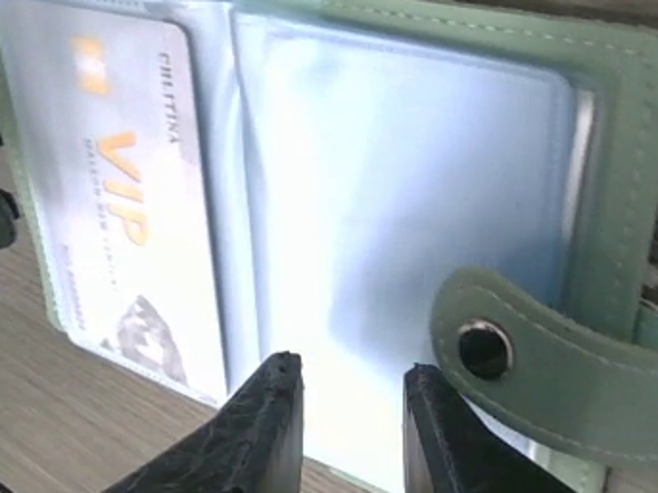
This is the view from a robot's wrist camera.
Prompt: If I'm looking through this camera, how far away is the surface at (436,484) (cm)?
Response: approximately 8.9cm

Prompt: If I'm looking through this camera, how far away is the surface at (254,350) (cm)?
Response: approximately 17.8cm

Prompt: If I'm looking through this camera, how far away is the surface at (114,215) (cm)?
Response: approximately 18.5cm

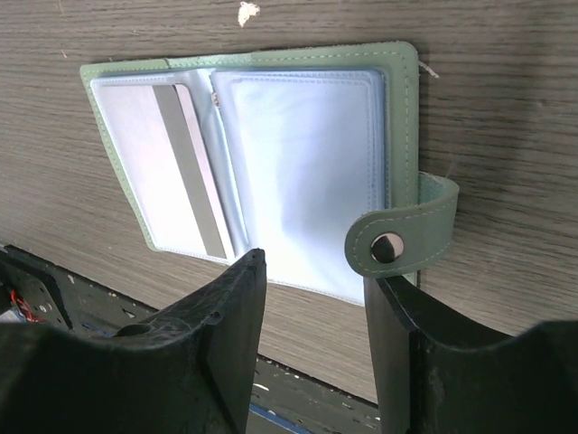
Prompt: If I'm looking through this camera, how far away is the surface at (330,165) (cm)?
Response: approximately 14.0cm

Prompt: If I'm looking through this camera, how far away is the surface at (19,197) (cm)?
Response: approximately 32.4cm

Prompt: If I'm looking through this camera, how far away is the surface at (487,395) (cm)?
Response: approximately 4.5cm

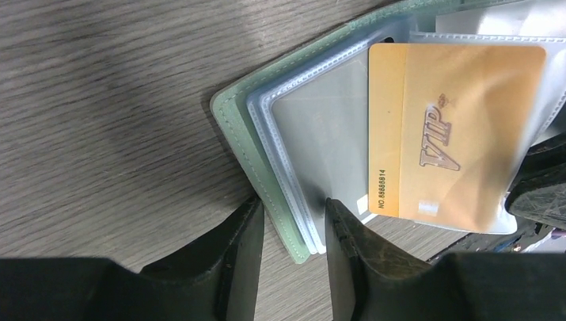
Prompt: If I'm looking through this camera, how far away is the surface at (555,235) (cm)?
Response: approximately 39.4cm

Prompt: If I'm looking through this camera, how far away is the surface at (85,231) (cm)?
Response: approximately 12.1cm

Prompt: If I'm looking through this camera, how far away is the surface at (408,73) (cm)?
Response: approximately 12.3cm

